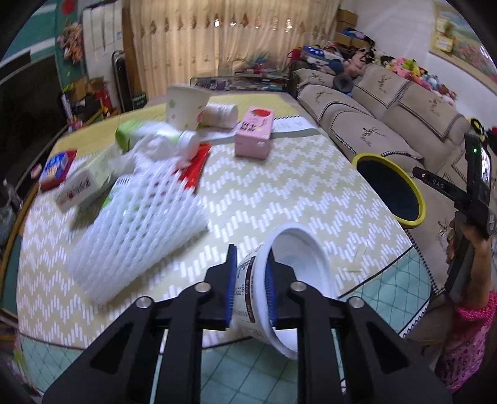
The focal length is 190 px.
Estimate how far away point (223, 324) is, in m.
0.062
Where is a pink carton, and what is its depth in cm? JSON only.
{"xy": [253, 133], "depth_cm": 27.3}
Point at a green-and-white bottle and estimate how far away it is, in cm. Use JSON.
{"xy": [155, 135], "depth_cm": 20.7}
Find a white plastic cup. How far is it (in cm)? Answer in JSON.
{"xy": [298, 258], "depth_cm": 15.2}
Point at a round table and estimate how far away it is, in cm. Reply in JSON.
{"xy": [279, 193], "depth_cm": 24.9}
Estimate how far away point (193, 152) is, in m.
0.269
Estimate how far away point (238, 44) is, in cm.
202.4
